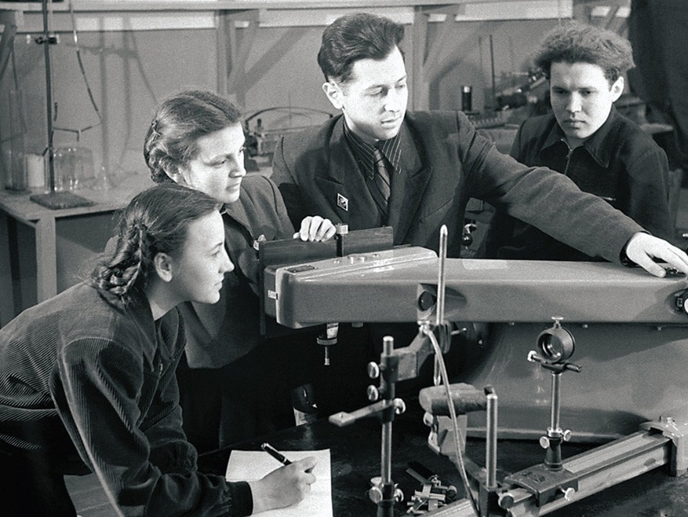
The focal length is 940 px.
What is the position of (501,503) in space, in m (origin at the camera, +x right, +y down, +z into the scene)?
(0.24, 0.37, 1.43)

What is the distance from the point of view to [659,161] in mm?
2638

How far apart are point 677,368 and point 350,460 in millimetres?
650

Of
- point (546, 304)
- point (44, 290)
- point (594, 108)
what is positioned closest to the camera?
point (546, 304)

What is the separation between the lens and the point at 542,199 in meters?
2.22

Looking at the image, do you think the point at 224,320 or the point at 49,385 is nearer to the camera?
the point at 49,385

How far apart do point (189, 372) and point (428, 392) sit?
914 mm

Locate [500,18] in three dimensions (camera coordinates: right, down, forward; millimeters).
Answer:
(528, -807, 3165)

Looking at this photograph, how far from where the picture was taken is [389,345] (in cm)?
132

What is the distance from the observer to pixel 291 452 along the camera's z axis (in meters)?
1.77

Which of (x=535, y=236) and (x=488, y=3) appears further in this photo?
(x=488, y=3)

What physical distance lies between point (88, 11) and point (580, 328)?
2.42 metres

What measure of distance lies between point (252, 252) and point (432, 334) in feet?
2.66

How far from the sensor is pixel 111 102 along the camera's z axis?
3592mm

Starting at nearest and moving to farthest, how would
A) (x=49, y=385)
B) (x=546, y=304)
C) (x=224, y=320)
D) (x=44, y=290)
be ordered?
(x=49, y=385)
(x=546, y=304)
(x=224, y=320)
(x=44, y=290)

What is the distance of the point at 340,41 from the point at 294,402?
867mm

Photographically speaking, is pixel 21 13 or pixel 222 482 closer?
pixel 222 482

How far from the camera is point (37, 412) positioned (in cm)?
151

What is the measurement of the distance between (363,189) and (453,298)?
0.62m

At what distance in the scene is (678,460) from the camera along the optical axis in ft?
5.57

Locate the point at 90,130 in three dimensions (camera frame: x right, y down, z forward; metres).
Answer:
(-0.95, -0.48, 3.56)

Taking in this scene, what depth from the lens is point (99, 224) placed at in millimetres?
3522

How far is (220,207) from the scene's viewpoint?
1629mm
